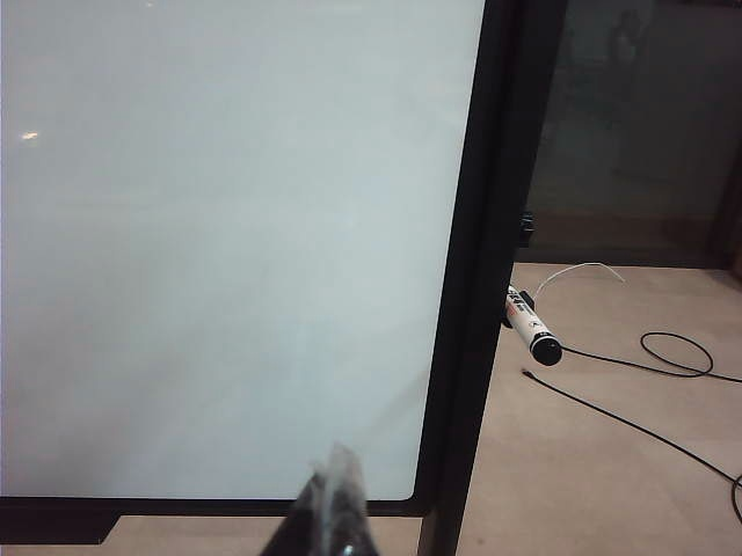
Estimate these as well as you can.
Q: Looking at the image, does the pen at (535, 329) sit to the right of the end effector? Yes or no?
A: Yes.
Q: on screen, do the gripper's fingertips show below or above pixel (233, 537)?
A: Above.
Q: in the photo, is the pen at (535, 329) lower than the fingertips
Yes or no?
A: No.
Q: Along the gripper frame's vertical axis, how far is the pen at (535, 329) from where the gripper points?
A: Down 90 mm.
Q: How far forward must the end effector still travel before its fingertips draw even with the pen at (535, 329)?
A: 165 mm.
